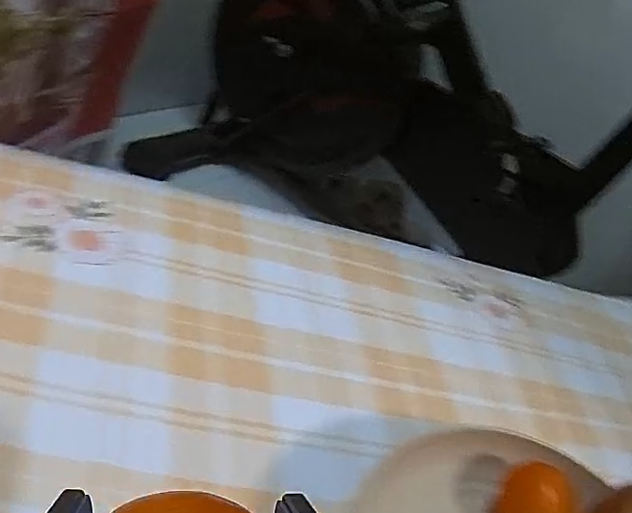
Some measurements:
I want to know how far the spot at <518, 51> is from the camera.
1.39 m

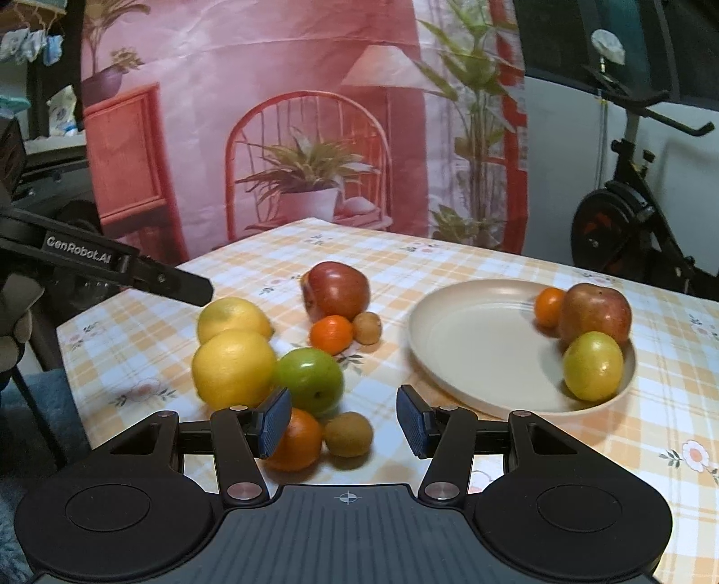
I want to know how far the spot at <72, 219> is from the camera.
0.80 m

